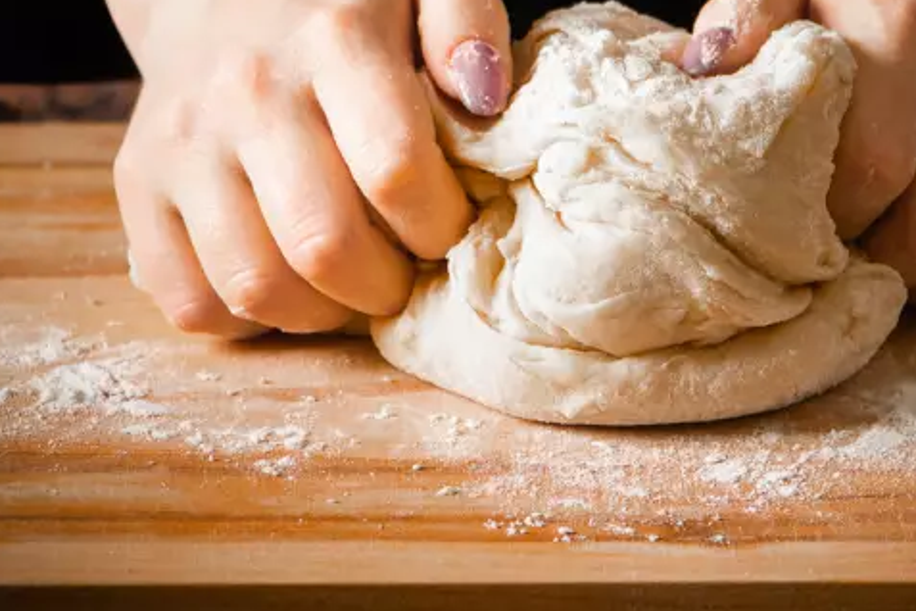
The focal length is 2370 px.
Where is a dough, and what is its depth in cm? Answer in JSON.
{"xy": [650, 233], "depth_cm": 57.1}
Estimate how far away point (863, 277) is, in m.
0.601
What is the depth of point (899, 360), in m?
0.614
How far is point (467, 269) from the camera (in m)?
0.587
